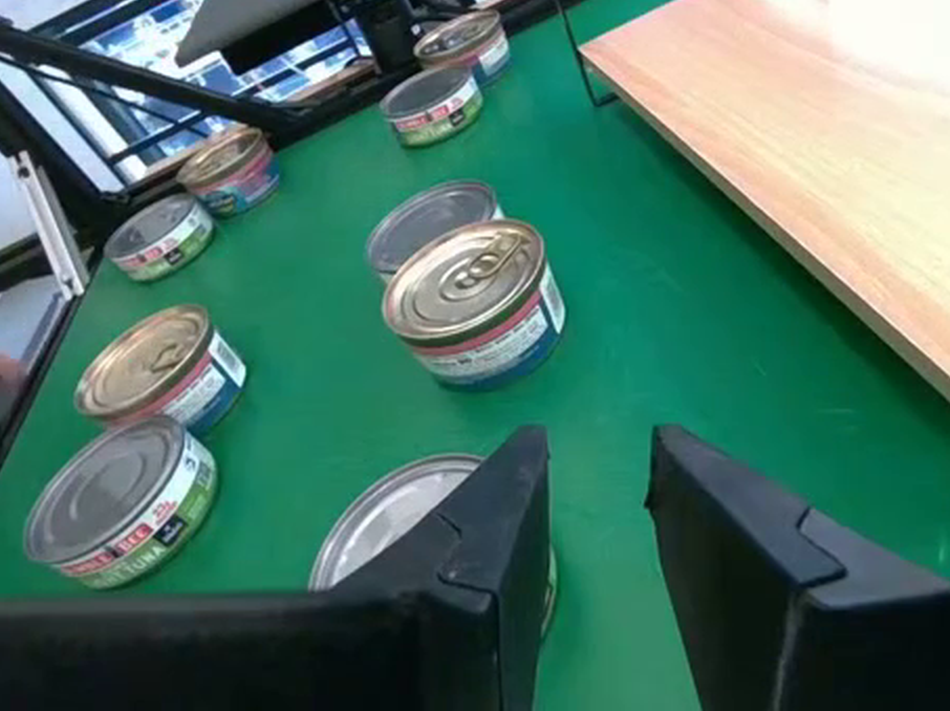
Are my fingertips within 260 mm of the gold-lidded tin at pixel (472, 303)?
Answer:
Yes
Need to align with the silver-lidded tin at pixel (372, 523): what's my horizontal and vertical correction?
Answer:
It needs 74 mm left and 104 mm down.
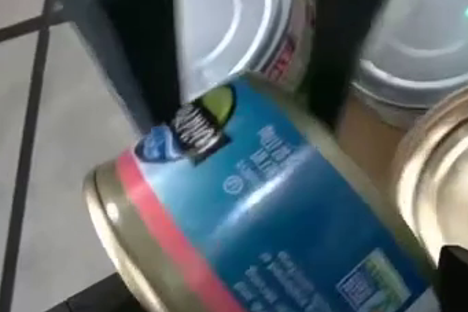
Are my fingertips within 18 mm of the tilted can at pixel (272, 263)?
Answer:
No
